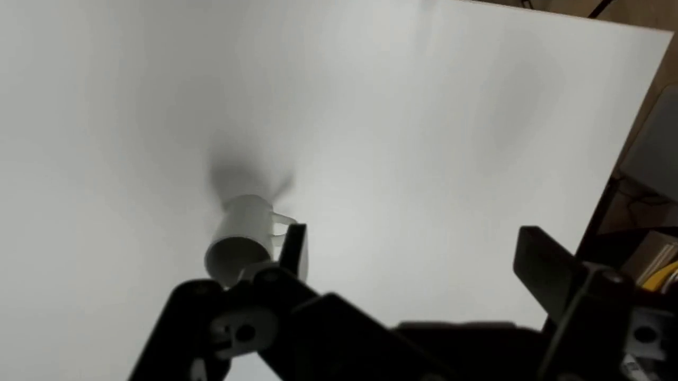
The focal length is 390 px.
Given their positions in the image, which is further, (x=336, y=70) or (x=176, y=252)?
(x=176, y=252)

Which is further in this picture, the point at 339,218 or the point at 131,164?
the point at 339,218

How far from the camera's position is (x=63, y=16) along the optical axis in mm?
462

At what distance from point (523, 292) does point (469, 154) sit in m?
0.328

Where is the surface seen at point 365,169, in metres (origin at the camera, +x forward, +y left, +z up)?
(0.592, -0.037, 0.035)

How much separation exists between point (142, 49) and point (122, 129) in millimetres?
112

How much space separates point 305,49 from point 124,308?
52.4 centimetres

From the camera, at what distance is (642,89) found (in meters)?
0.592

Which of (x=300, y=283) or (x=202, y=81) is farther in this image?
(x=202, y=81)

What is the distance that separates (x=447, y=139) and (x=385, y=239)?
0.635ft

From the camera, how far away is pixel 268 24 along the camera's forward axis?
19.29 inches

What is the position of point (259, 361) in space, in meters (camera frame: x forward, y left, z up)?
(0.750, 0.158, -0.328)

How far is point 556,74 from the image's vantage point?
0.563m

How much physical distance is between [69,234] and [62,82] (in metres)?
0.229

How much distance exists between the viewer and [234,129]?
21.35 inches

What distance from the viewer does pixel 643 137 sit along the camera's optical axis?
1567 mm

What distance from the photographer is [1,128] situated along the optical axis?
0.507m

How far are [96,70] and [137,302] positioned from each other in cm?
38.2

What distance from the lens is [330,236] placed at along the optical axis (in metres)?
0.640

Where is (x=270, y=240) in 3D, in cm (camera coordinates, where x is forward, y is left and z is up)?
(51.5, 9.4, -6.4)

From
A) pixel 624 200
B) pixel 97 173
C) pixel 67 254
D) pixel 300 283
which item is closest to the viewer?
pixel 300 283

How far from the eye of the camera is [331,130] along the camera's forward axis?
559 millimetres

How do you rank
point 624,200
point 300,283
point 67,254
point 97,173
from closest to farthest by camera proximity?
point 300,283 → point 97,173 → point 67,254 → point 624,200
